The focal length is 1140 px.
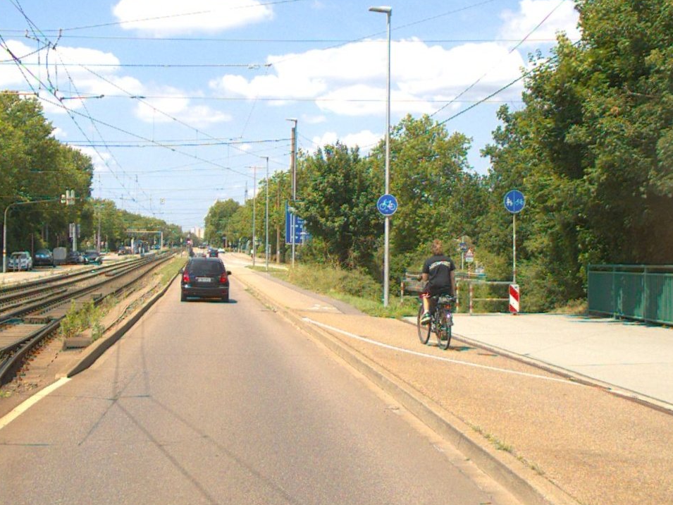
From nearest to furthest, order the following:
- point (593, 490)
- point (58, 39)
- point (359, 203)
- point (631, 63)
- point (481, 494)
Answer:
point (593, 490), point (481, 494), point (631, 63), point (58, 39), point (359, 203)

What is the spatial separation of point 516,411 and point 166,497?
4719mm

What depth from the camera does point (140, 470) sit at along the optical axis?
26.5ft

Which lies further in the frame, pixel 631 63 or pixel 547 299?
pixel 547 299

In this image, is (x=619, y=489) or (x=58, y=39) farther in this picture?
(x=58, y=39)

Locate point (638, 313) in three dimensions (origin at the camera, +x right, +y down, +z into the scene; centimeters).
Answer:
(717, 139, 2767)

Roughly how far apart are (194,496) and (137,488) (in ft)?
1.47

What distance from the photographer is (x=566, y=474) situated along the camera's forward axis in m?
7.62

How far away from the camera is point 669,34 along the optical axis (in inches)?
951

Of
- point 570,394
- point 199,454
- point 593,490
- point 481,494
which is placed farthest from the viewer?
point 570,394

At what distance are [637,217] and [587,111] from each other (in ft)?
13.2

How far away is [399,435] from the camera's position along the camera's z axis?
9950mm

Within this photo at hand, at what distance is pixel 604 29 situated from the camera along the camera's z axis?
24.4 metres

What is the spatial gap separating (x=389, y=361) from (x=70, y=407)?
18.6 ft

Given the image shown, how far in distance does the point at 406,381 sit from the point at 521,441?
436cm

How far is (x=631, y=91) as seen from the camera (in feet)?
87.3

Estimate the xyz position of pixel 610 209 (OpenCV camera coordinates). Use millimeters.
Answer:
(7047, -1053, 29858)

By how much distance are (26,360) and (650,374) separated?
29.5ft

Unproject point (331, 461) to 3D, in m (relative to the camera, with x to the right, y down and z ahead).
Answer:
(-0.04, 1.50, 8.61)

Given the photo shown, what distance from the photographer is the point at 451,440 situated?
9757 millimetres

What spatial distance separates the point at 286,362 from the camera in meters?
17.3

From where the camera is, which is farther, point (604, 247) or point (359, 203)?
point (359, 203)

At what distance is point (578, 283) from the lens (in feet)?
116
